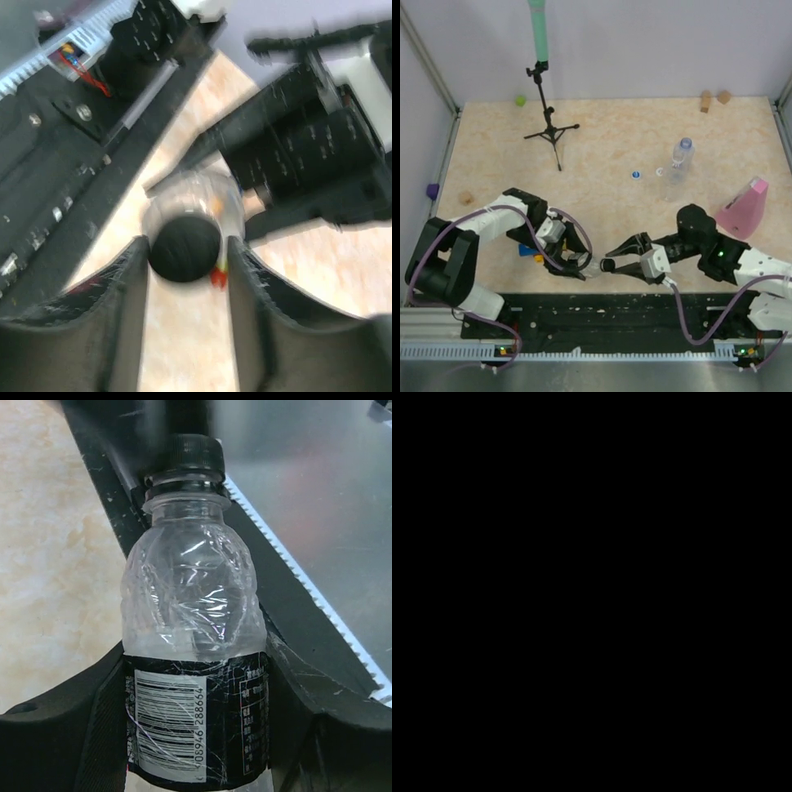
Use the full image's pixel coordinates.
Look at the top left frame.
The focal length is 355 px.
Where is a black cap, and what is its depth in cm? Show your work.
Position in the image: (184, 242)
Edges: (162, 277), (209, 221)
Span in the image = sqrt((209 - 162)**2 + (277 - 221)**2) = 73 px
Physical span ~ 2.8 cm
Depth = focal length * physical span / span in the image = 355 * 2.8 / 73 = 13.6 cm
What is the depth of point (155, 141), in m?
0.444
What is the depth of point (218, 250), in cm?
13.9
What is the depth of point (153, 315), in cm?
34.0
